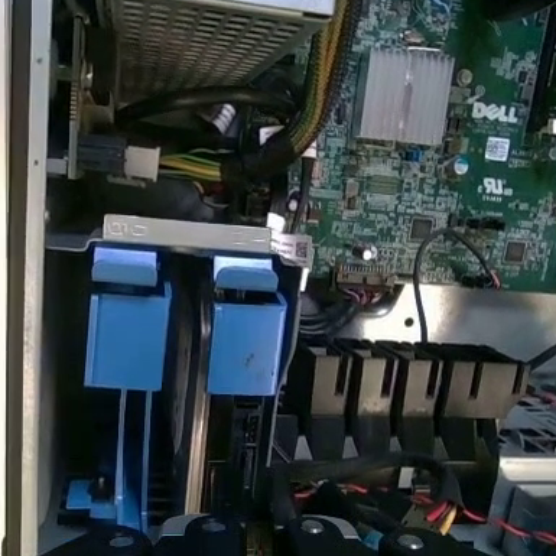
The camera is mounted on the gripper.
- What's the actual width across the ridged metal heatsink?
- Best guess: 47 millimetres.
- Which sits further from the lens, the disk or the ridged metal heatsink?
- The ridged metal heatsink.
